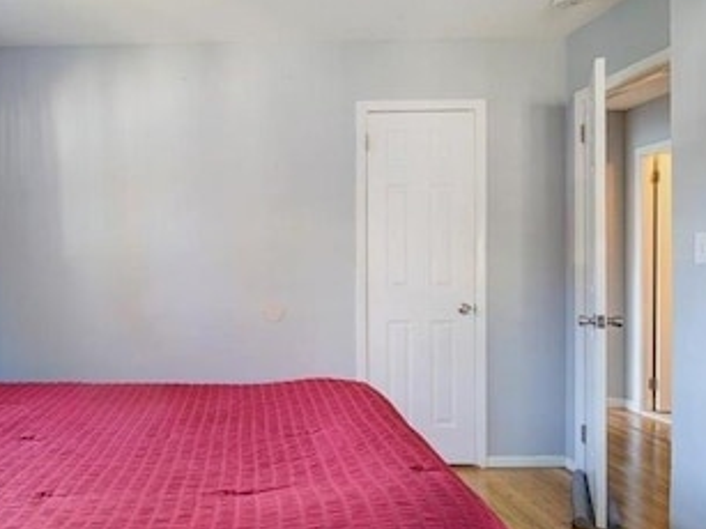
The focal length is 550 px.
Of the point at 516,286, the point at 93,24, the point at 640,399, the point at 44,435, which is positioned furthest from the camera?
the point at 640,399

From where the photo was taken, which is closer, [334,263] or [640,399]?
[334,263]

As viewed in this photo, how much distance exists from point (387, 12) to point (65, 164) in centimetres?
190

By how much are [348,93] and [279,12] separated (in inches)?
25.5

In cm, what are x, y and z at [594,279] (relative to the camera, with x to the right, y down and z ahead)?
(99, 6, 275)

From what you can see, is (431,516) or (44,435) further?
(44,435)

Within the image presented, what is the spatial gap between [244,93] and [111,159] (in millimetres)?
849

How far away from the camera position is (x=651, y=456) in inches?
148

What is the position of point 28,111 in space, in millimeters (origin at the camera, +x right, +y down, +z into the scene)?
(-1862, -882, 2812)

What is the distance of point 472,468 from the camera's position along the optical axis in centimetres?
334

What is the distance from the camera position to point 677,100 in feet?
8.14

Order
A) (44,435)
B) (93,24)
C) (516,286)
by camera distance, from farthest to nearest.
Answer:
(516,286)
(93,24)
(44,435)

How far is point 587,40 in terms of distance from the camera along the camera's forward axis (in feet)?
10.8

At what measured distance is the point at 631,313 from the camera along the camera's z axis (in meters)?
5.00

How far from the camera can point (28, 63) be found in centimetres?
281

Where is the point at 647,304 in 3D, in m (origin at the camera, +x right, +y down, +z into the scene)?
(2.11, 0.30, 4.90)

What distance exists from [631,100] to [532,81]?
1.46 meters

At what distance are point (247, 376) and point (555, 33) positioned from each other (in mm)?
2533

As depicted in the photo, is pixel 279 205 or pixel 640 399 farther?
pixel 640 399

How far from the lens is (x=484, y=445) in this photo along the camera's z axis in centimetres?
337

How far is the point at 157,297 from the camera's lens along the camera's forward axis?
2984 millimetres

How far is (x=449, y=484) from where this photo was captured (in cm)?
132

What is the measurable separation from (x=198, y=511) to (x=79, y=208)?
91.5 inches
